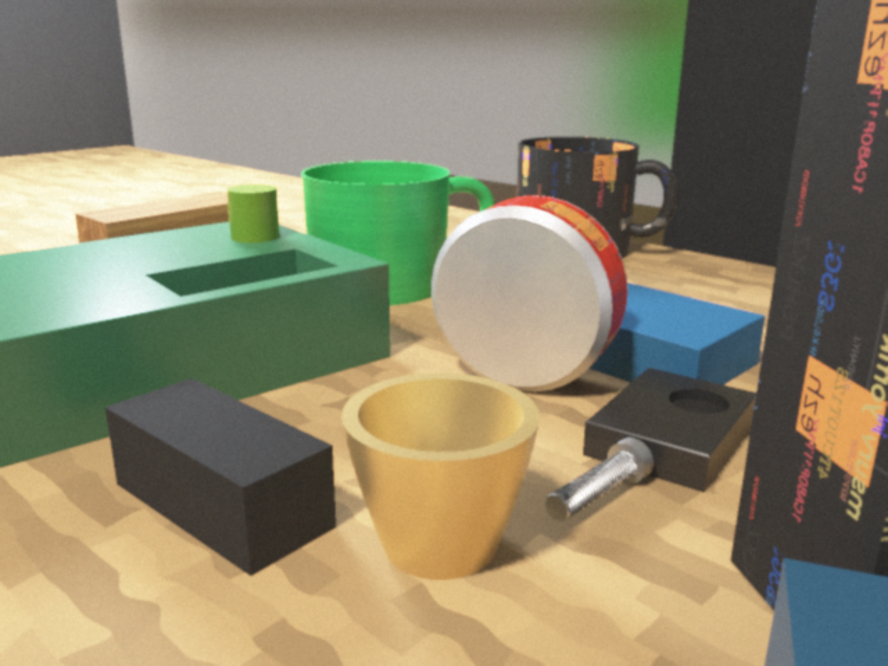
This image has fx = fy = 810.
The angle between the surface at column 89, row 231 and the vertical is 0°.
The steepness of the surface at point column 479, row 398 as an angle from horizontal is 82°.
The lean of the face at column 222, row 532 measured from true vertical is 0°.
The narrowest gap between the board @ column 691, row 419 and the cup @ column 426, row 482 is 5.7 cm.
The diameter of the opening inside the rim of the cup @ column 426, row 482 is 5.0 cm.
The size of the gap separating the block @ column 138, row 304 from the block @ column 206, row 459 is 3.3 cm.
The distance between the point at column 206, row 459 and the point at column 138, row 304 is 11.0 cm.
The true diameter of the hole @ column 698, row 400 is 2.4 cm.
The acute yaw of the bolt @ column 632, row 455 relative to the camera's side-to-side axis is 46°.
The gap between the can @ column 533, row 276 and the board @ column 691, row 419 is 1.8 cm.
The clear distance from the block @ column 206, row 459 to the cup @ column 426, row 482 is 0.9 cm.
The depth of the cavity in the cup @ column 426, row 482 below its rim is 3.8 cm.
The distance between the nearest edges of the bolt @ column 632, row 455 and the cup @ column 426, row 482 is 1.6 cm.
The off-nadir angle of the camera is 70°.
